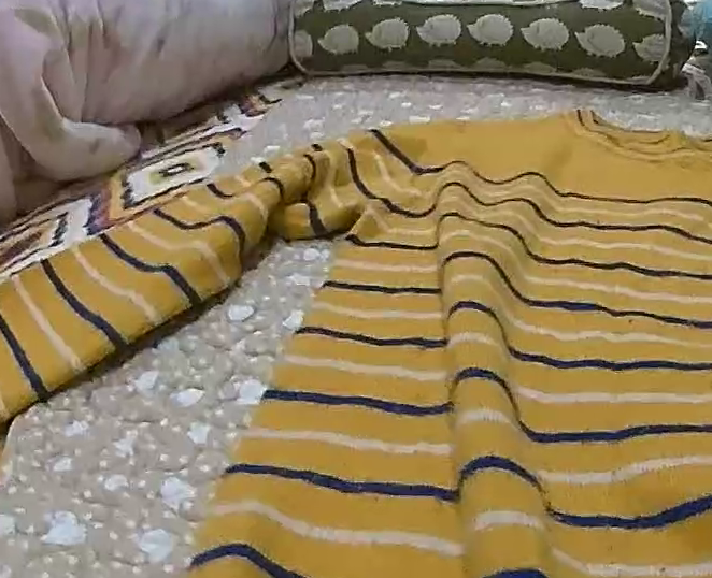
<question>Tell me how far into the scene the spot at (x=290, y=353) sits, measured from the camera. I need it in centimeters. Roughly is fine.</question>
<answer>Maybe 30 cm.</answer>
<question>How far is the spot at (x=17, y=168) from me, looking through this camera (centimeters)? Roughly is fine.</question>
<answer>The camera is 53 cm from the spot at (x=17, y=168).</answer>
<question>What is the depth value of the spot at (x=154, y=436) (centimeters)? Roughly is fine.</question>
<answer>Maybe 28 cm.</answer>
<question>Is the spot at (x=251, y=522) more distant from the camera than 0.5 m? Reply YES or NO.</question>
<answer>NO.</answer>
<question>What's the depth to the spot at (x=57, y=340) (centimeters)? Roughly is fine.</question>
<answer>Looks like 34 cm.</answer>
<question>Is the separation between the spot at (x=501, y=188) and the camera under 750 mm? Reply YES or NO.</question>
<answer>YES.</answer>
